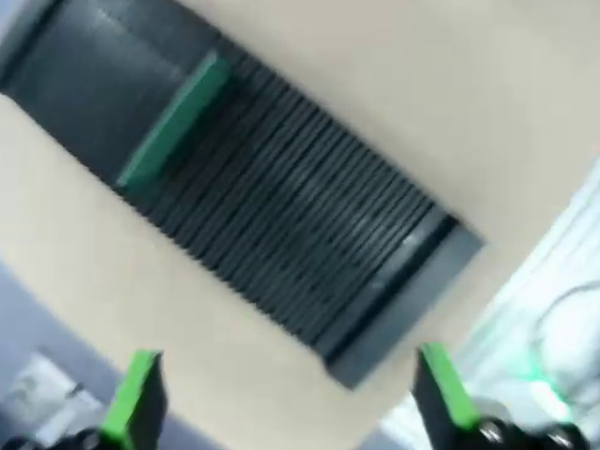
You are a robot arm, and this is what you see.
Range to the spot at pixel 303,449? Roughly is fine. 0.43 m
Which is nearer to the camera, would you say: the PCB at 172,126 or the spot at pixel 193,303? The PCB at 172,126
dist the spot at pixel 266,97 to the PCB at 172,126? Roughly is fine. 0.09 m
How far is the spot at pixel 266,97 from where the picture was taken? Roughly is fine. 0.37 m
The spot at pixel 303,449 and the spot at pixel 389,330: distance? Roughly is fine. 0.18 m
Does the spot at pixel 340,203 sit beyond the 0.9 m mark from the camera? No
